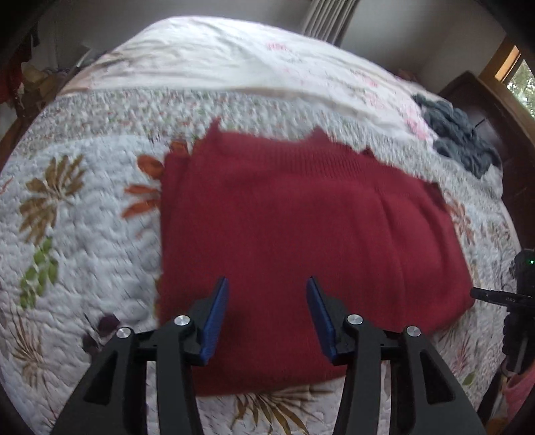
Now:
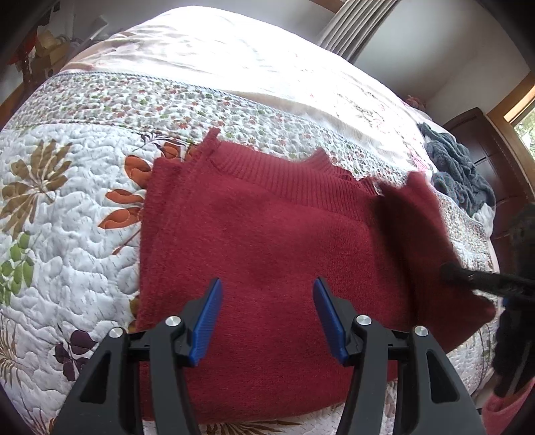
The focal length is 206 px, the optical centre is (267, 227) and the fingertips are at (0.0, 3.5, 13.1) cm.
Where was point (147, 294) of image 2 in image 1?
[167, 274]
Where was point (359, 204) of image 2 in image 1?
[362, 172]
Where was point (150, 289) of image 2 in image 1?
[170, 269]
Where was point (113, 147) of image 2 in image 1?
[125, 151]
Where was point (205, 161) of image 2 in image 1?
[211, 150]
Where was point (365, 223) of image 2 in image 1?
[371, 187]
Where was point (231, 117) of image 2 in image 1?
[229, 111]
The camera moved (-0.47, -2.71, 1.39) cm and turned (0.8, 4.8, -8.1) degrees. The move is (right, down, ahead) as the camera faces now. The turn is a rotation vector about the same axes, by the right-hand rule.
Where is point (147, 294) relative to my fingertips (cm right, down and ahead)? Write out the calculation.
Match in image 1: (167, 274)
Lens distortion: too large to triangulate
Estimated depth ≈ 11.9 cm
Right of the camera ≈ -8.3 cm
Down from the camera ≈ 4.6 cm
Offset = (right, down, depth) − fingertips = (-8.3, 4.6, 11.9) − (0.0, 3.5, 13.1) = (-8.3, 1.1, -1.2) cm
If I closed now, would that point be between the fingertips? no
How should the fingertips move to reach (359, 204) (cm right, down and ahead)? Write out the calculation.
Match in image 1: (362, 172)
Lens distortion: too large to triangulate
Estimated depth ≈ 26.8 cm
Right of the camera ≈ 12.9 cm
Down from the camera ≈ -3.2 cm
Offset = (right, down, depth) − fingertips = (12.9, -3.2, 26.8) − (0.0, 3.5, 13.1) = (12.9, -6.7, 13.7) cm
If I closed now, would that point be between the fingertips? no
